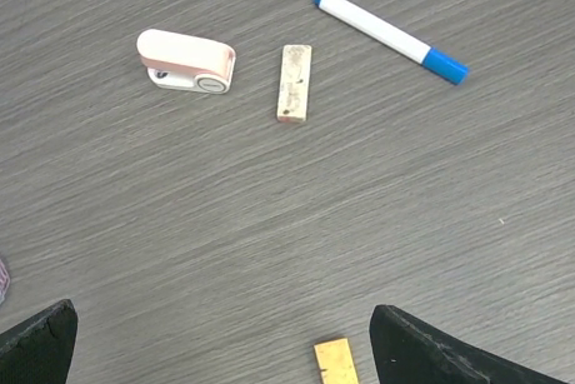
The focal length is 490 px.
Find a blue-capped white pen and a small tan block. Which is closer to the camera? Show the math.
Blue-capped white pen: at (330, 3), depth ~ 35.1 cm
Small tan block: at (335, 363), depth ~ 31.1 cm
Depths: 31.1 < 35.1
Answer: small tan block
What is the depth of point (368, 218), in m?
0.333
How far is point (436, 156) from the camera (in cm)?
33.2
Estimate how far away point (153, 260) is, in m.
0.351
